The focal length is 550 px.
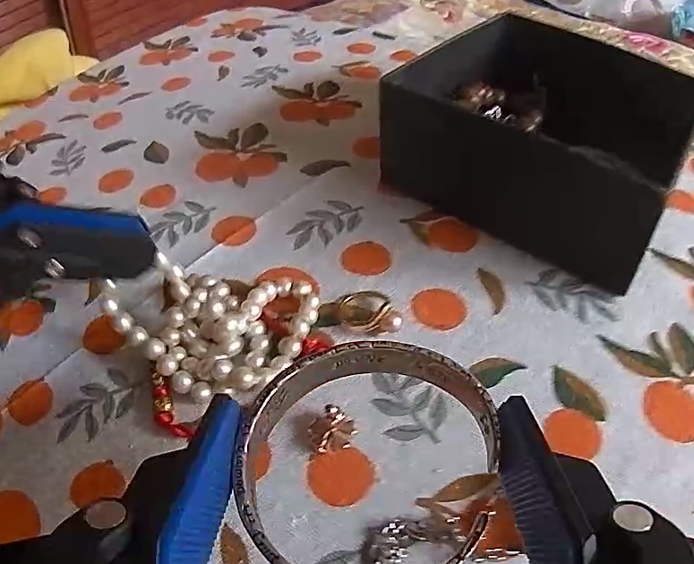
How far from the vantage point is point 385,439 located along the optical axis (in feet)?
0.570

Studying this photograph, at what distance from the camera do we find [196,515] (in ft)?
0.284

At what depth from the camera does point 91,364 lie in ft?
0.645

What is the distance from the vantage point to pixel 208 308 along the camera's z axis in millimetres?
192

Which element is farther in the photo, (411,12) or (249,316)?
(411,12)

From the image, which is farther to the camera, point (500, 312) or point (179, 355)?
point (500, 312)

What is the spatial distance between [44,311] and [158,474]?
0.162m

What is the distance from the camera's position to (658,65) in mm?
243

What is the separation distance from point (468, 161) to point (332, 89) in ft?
0.490

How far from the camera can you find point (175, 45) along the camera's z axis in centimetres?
40.9

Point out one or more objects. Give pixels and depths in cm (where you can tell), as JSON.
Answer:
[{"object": "small gold charm", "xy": [332, 430], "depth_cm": 17.1}, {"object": "white pearl necklace", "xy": [211, 327]}, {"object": "gold ring", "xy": [368, 309]}, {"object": "black open box", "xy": [538, 148], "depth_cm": 19.2}, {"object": "silver bangle", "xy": [372, 376]}]

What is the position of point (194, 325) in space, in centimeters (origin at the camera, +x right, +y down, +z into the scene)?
(-5.4, 1.6, 19.2)

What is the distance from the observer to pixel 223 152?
0.290 metres

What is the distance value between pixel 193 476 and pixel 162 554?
0.019m

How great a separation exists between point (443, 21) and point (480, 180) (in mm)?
1101

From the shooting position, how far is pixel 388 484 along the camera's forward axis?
0.534 feet

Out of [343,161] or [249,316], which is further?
[343,161]

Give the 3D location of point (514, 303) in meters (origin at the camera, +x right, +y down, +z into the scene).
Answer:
(0.066, 0.008, 0.211)
